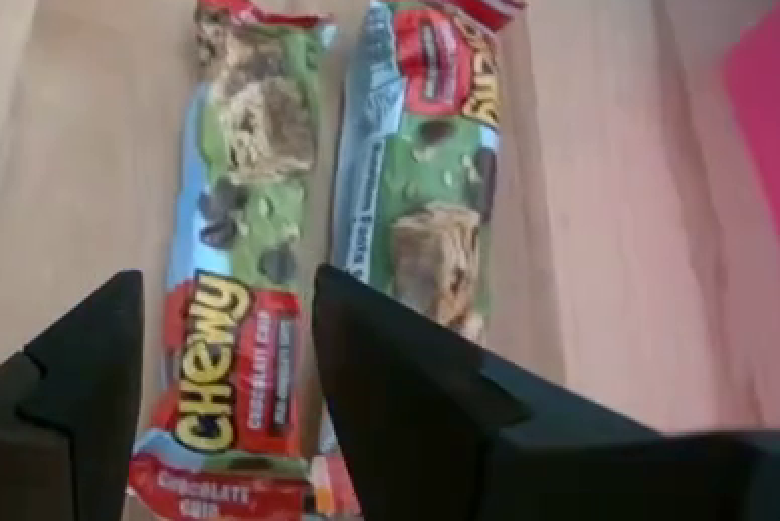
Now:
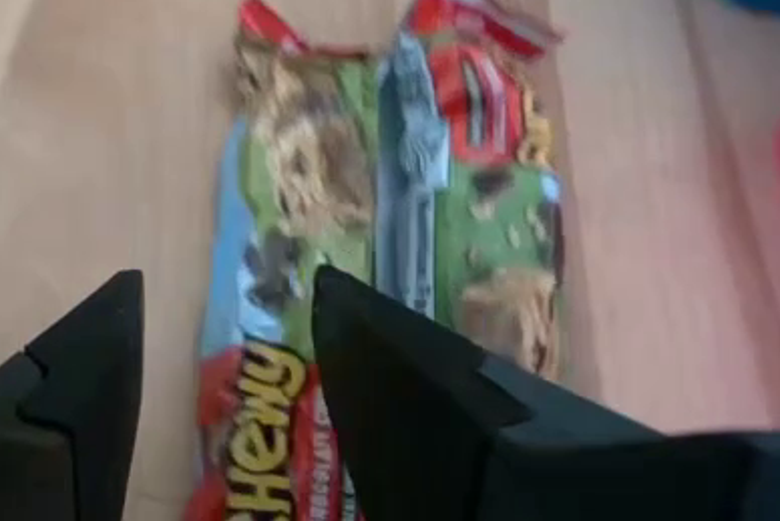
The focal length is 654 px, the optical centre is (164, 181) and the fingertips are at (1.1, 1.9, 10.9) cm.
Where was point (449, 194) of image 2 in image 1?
[397, 140]
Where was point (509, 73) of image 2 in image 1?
[466, 35]
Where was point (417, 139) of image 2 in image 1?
[379, 91]
